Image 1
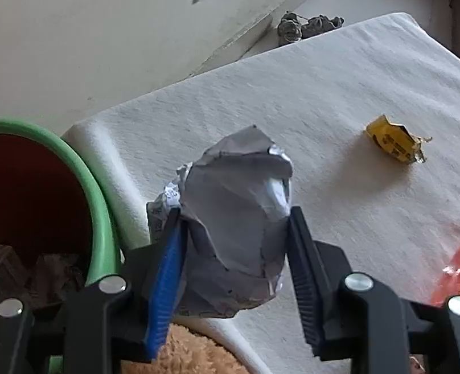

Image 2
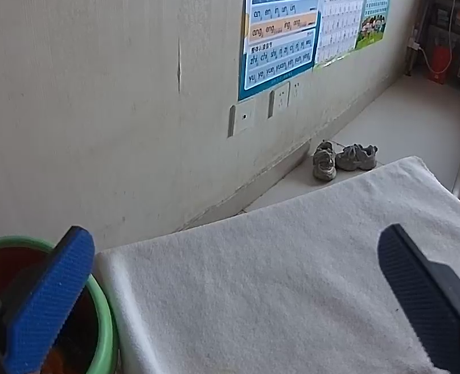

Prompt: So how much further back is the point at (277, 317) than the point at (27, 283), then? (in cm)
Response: 27.4

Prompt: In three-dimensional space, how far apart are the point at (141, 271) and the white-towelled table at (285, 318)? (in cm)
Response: 16.9

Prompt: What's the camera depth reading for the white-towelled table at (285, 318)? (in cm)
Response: 35.5

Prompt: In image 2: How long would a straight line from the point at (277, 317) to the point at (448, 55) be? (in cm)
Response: 250.2

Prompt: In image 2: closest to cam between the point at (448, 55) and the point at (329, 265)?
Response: point at (329, 265)

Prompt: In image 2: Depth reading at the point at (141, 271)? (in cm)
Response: 39.0

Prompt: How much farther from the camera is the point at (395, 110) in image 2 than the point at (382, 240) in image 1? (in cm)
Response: 148.7

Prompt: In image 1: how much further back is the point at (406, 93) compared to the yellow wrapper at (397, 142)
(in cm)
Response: 8.4

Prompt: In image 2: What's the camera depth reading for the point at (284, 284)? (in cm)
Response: 39.0

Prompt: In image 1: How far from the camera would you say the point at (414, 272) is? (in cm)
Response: 25.5

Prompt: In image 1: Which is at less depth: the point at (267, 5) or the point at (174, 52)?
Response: point at (174, 52)

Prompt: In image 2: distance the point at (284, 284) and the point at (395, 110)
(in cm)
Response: 169.5

